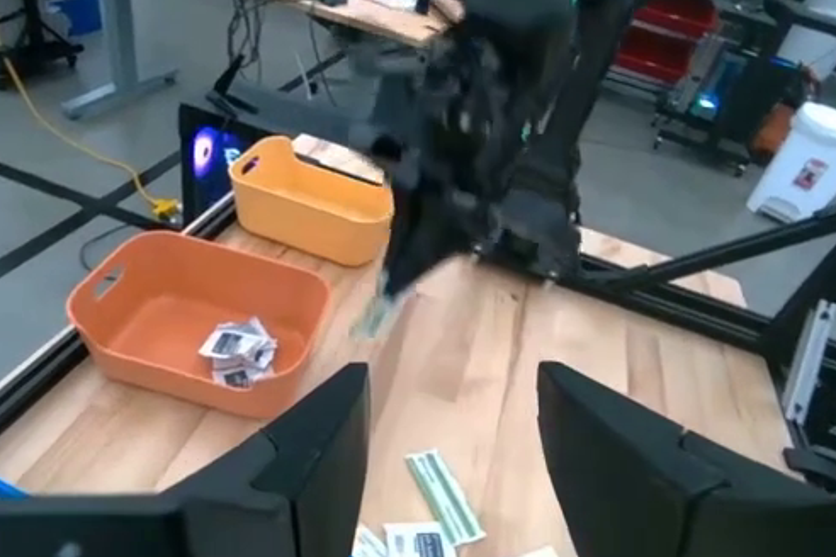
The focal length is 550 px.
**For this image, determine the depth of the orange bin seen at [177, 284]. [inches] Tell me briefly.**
The distance between the lens and the orange bin seen at [177, 284] is 22.3 inches.

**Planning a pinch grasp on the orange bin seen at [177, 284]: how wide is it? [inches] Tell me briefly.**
For the orange bin seen at [177, 284], the width is 8.3 inches.

